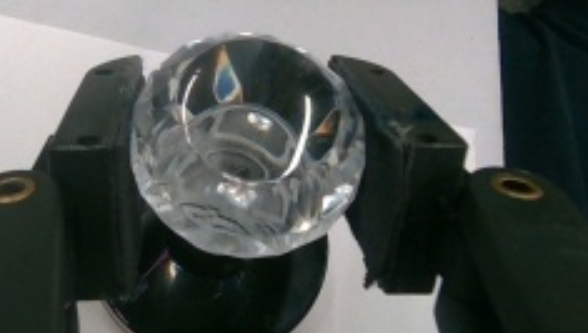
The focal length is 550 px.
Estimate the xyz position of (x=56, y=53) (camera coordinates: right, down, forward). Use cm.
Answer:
(-6.7, -3.2, 14.4)

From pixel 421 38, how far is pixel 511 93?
0.11 metres

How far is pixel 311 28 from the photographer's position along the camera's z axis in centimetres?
17.3

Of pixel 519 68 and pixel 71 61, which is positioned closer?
pixel 71 61

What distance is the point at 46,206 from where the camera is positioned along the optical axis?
6.9cm

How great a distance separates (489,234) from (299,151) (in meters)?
0.03

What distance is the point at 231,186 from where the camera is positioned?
3.24 inches

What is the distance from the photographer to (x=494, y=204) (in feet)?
0.26

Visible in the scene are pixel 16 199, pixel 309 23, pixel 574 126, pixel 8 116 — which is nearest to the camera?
pixel 16 199

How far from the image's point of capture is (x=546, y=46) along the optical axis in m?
0.29

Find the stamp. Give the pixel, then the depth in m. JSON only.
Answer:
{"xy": [246, 166], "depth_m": 0.085}

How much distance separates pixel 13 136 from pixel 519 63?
9.60 inches

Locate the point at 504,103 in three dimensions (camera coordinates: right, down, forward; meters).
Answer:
(0.098, -0.030, 0.275)

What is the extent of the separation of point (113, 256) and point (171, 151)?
18 mm

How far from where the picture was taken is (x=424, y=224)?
0.09m

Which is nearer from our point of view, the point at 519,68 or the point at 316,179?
the point at 316,179

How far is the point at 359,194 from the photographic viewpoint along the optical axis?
9.6 centimetres

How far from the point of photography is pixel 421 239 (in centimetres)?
8.8
